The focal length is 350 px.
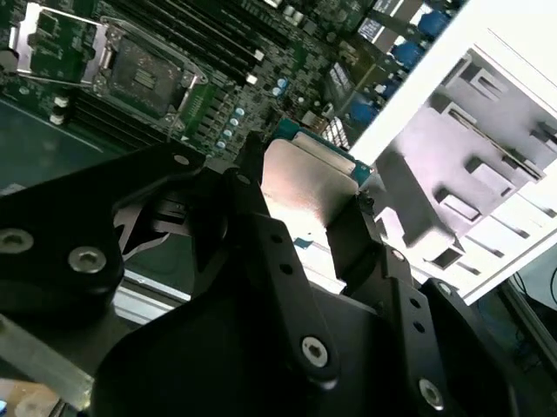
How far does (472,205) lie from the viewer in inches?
16.19

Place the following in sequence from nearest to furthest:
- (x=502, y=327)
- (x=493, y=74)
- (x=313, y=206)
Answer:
(x=313, y=206), (x=493, y=74), (x=502, y=327)

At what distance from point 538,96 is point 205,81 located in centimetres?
33.2

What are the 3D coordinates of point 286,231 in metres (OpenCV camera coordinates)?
(0.003, 0.006, 0.091)

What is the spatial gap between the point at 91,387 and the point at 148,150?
66 millimetres

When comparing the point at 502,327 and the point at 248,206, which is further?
the point at 502,327

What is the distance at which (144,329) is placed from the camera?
6.2cm

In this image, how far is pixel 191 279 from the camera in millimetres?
292

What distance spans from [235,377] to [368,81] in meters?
0.20

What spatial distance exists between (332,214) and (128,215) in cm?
9.0

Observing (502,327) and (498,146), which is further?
(502,327)

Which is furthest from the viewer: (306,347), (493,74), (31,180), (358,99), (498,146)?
(498,146)

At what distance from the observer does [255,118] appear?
34.6cm

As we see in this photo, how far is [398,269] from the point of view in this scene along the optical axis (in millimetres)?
110

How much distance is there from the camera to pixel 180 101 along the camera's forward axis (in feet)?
1.10

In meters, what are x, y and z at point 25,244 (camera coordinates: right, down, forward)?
(-0.044, 0.007, 0.060)

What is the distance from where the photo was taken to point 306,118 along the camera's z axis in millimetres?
329

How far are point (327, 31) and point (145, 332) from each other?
1.002 ft

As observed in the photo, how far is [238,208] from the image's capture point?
0.306 ft

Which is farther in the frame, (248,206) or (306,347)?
(248,206)

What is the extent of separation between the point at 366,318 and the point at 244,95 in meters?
0.29

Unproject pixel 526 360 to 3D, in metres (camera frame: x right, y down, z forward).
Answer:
(1.444, 0.895, 1.979)

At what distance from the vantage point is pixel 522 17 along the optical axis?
309 mm
